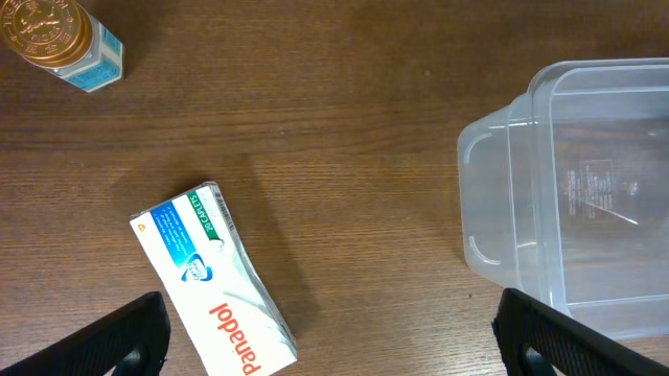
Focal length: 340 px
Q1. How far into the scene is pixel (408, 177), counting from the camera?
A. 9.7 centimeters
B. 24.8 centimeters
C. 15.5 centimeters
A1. B.

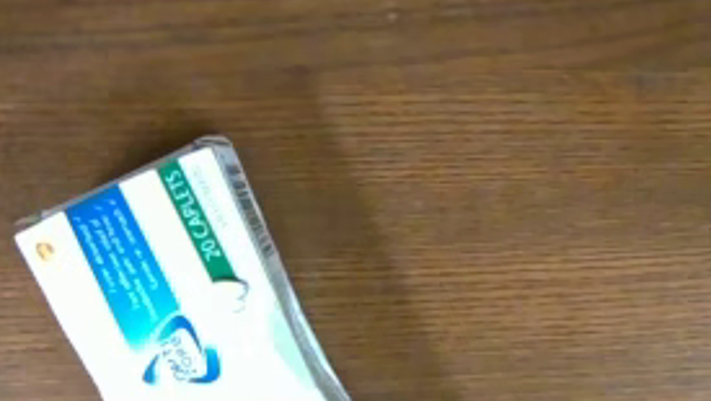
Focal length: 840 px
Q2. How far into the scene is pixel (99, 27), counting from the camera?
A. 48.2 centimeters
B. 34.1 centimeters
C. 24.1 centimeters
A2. C.

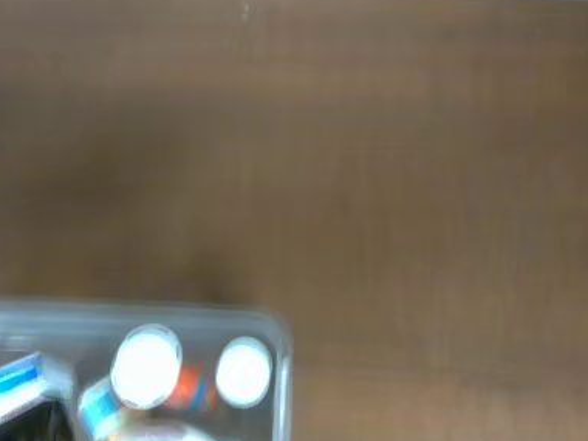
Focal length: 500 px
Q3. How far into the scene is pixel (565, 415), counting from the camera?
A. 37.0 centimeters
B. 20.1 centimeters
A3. A.

